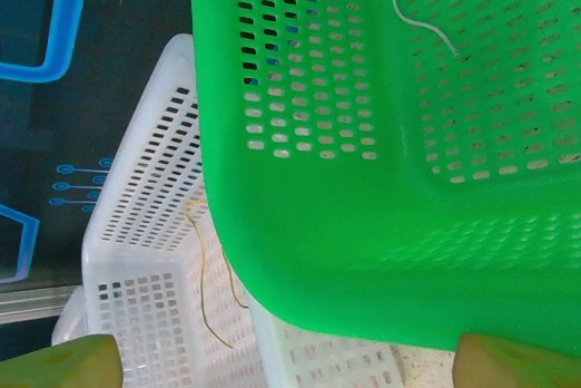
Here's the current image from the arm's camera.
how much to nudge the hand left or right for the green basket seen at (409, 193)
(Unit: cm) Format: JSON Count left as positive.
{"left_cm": -5.8}
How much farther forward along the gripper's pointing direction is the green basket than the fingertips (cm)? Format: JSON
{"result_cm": 11.6}
